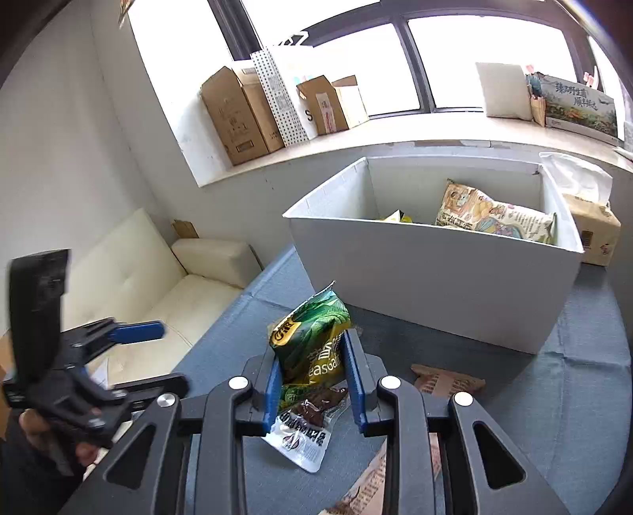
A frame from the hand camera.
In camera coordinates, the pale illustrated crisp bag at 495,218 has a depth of 20.0 cm.
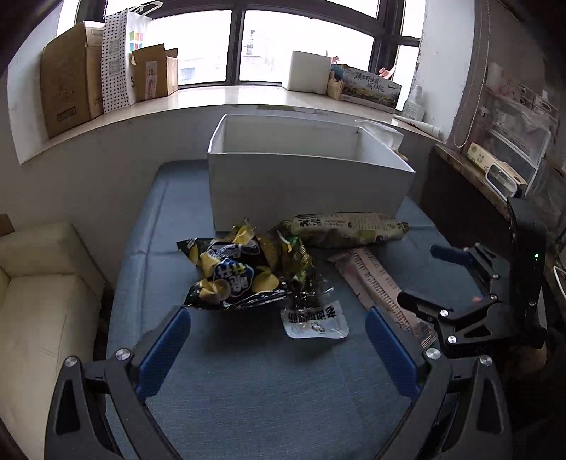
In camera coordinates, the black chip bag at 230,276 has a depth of 20.5 cm.
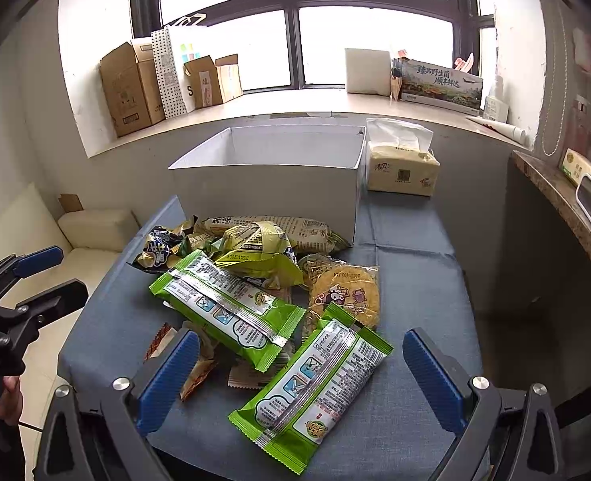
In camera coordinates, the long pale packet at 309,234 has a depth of 29.0 cm.
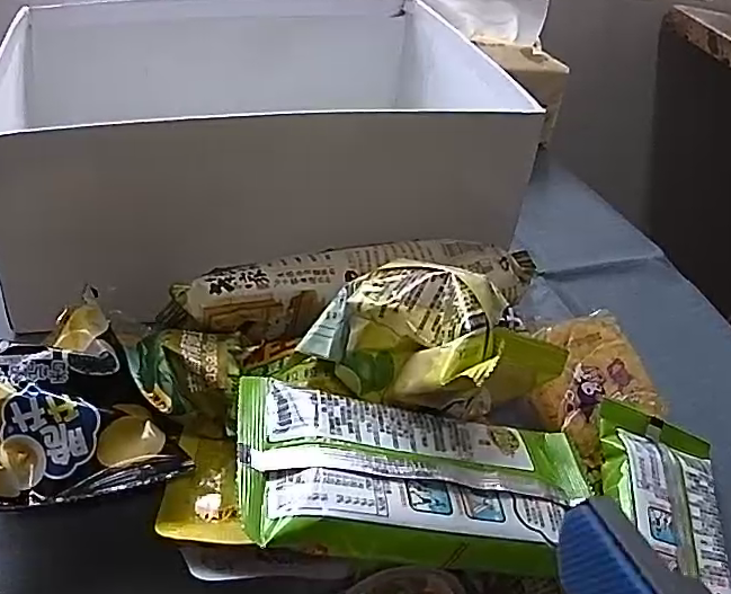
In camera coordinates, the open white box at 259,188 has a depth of 32.5 cm.
